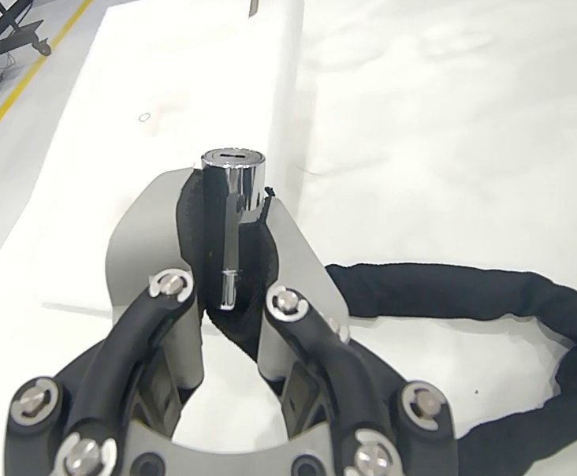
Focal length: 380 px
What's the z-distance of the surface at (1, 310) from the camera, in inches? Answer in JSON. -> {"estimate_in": 11.9}
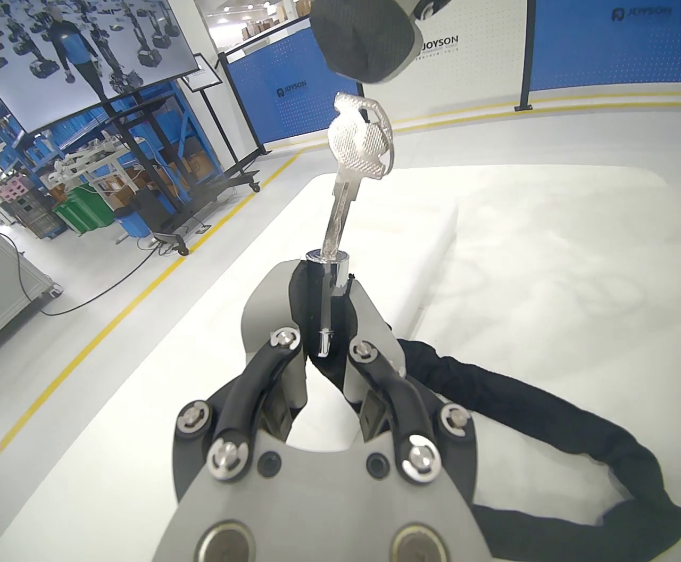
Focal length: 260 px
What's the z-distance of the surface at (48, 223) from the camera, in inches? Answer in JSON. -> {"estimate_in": 148.6}
